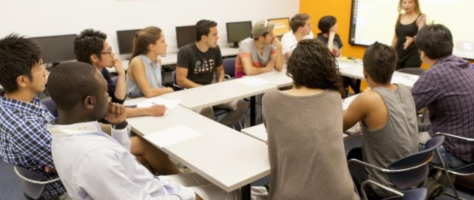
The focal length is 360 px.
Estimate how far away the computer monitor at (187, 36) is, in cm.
528.5
